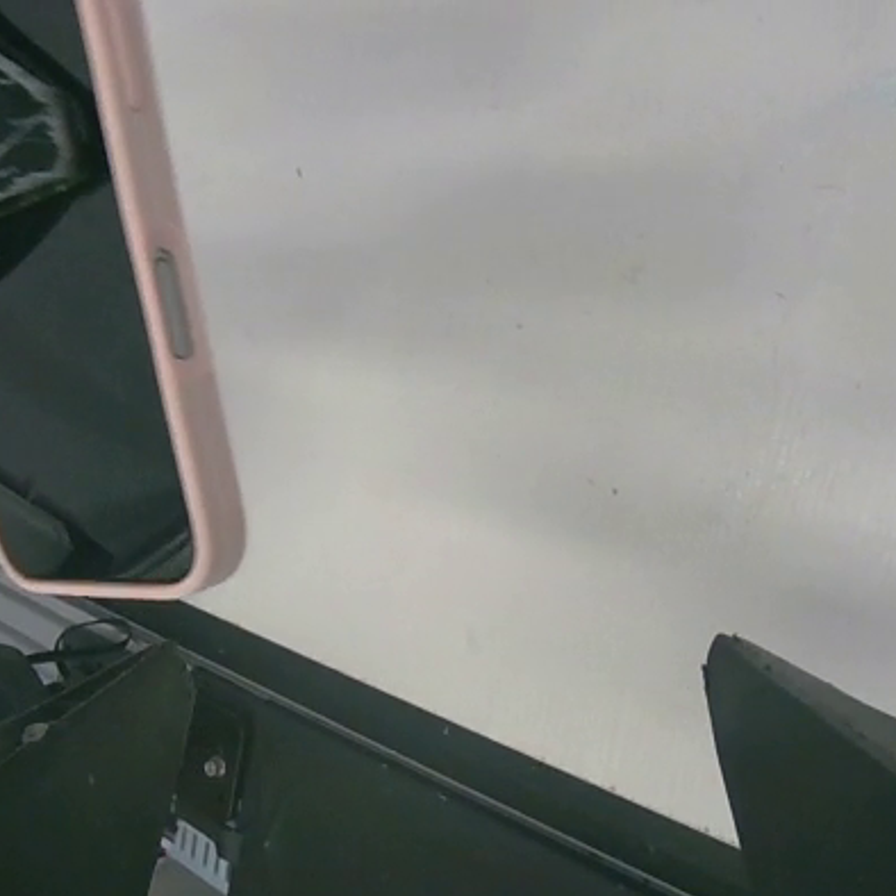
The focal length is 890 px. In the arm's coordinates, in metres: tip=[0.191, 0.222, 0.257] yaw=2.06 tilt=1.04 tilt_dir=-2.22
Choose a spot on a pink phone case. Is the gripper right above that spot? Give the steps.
Pink phone case: at (117, 39)
Where the gripper would land: (815, 607)
Offset right in the image ≈ -0.035 m
Offset up in the image ≈ 0.099 m
Image right, in the arm's axes = (cos(yaw), sin(yaw)) = (cos(2.06), sin(2.06)) = (-0.470, 0.883)
Image up, in the arm's axes = (-sin(yaw), cos(yaw)) = (-0.883, -0.470)
Move = offset right * image right + offset up * image up = -0.035 * (-0.470, 0.883) + 0.099 * (-0.883, -0.470) = (-0.071, -0.077) m
New position = tip + move = (0.191, 0.222) + (-0.071, -0.077) = (0.120, 0.145) m
Distance to move = sqrt((-0.071)^2 + (-0.077)^2) = 0.105 m
Lined up (within 0.02 m)? 0.105 >= 0.02, so no
